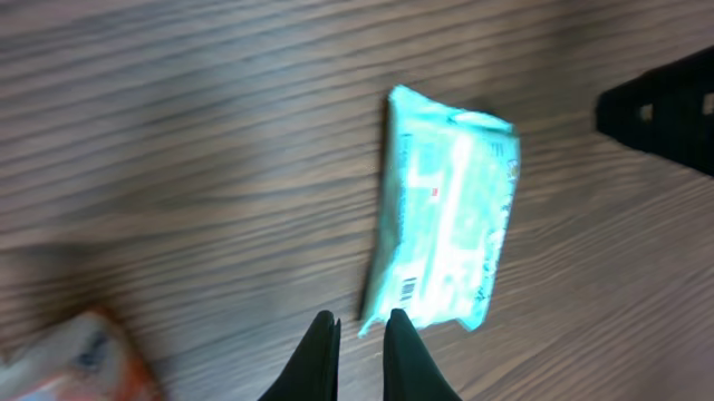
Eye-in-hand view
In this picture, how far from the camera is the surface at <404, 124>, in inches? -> about 7.0 in
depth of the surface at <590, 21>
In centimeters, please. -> about 23.6 cm
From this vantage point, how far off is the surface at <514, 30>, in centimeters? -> about 21.5 cm
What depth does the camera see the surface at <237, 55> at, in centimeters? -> about 16.5 cm
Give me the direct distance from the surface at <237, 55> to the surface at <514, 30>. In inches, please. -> about 6.4 in
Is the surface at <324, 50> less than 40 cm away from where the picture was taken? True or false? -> true
